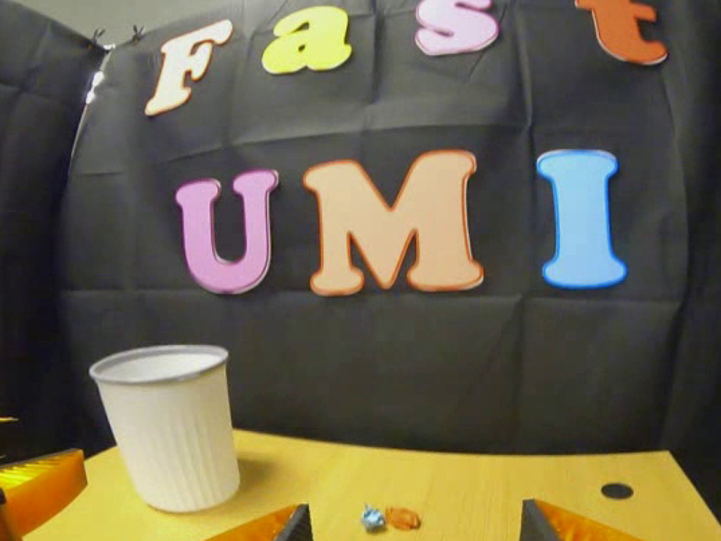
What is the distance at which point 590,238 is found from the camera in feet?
2.47

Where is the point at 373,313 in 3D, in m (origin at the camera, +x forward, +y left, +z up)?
(0.877, -0.027, -0.099)

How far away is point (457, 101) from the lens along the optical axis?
2.754 feet

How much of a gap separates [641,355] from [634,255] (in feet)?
0.74

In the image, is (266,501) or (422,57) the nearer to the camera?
(266,501)

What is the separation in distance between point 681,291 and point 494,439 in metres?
0.52

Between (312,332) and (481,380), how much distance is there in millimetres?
375

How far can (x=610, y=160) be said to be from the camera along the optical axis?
0.74m

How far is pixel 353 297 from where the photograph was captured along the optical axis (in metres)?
0.89

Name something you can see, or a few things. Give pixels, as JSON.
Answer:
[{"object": "bin", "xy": [171, 430]}]

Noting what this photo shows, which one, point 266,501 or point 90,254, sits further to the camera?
point 90,254

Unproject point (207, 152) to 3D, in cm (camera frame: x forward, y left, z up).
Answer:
(102.3, 39.4, 34.7)

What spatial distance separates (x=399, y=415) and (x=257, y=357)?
0.36m

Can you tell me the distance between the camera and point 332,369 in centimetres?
90.2

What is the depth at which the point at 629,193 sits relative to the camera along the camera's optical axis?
2.388 ft

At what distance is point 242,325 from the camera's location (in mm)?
974

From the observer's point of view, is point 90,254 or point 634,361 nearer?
point 634,361

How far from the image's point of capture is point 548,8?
777 millimetres
